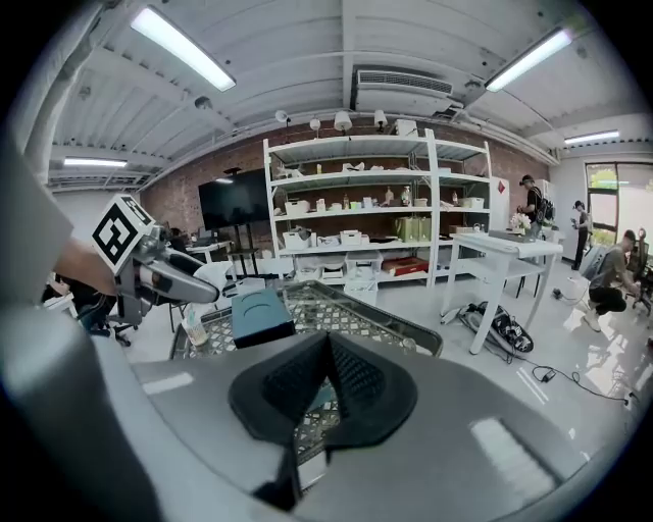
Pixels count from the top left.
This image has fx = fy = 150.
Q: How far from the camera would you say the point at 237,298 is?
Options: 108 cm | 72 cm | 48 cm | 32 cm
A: 48 cm
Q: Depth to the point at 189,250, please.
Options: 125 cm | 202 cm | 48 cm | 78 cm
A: 202 cm
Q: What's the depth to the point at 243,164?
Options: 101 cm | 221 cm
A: 221 cm
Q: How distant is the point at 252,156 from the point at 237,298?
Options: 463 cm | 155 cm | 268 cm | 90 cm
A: 268 cm
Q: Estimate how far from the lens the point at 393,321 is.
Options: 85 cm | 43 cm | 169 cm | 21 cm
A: 43 cm
